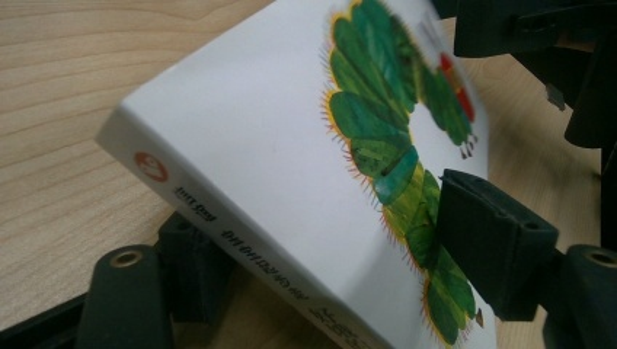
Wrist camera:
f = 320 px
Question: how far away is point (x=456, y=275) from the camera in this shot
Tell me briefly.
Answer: Close to 9.8 cm.

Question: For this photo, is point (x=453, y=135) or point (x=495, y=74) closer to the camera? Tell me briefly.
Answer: That would be point (x=453, y=135).

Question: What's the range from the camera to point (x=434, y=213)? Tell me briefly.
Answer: Roughly 10.2 cm from the viewpoint.

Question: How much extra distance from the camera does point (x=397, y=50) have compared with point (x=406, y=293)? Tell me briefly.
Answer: 5.0 cm behind.

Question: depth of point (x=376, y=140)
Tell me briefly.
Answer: About 9.0 cm.

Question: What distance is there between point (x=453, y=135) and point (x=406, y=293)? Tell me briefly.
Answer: Close to 10.4 cm.

